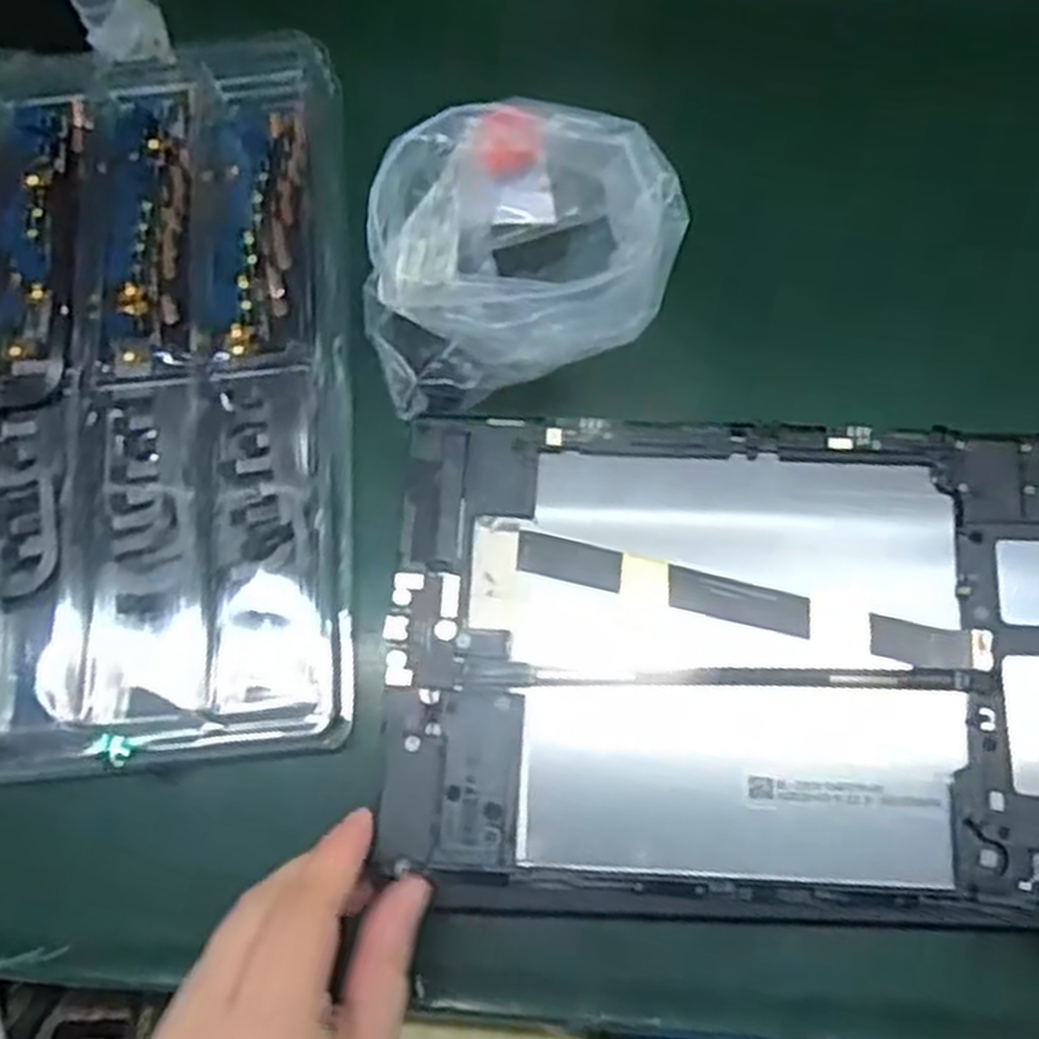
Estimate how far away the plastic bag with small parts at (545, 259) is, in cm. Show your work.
Edge pixels: (365, 224), (688, 222)
Real size ≈ 11.3 cm
Size in pixels = √((688 − 365)² + (224 − 222)²) = 323 px
Focal length ≈ 980 px
Depth = focal length × real size ÷ size in pixels = 980 × 11.3 ÷ 323 = 34.3 cm
